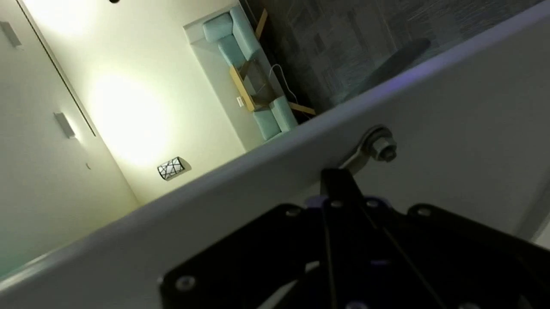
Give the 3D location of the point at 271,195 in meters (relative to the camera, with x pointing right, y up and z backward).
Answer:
(-0.003, -0.021, -0.163)

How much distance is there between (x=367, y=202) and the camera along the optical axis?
0.128m

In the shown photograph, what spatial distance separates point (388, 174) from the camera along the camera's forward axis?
18.5 cm

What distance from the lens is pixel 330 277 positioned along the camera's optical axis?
8.1 cm

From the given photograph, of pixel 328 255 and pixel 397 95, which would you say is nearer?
pixel 328 255

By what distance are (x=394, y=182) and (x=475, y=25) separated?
178.2cm

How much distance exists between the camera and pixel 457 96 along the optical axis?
17.3 centimetres

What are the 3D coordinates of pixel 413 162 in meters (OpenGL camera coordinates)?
(0.080, -0.004, -0.187)

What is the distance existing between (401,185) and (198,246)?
0.124 meters

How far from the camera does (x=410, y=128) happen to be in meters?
0.173

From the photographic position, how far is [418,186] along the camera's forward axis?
0.199m

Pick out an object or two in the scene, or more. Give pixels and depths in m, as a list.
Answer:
- metal latch (377, 143): 0.160 m

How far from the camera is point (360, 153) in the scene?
16.7 cm

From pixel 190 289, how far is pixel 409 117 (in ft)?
0.455

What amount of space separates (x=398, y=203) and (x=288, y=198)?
0.255 feet

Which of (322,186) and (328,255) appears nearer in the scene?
(328,255)

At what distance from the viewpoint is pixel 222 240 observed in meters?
0.103

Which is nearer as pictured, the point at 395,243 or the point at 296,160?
the point at 395,243
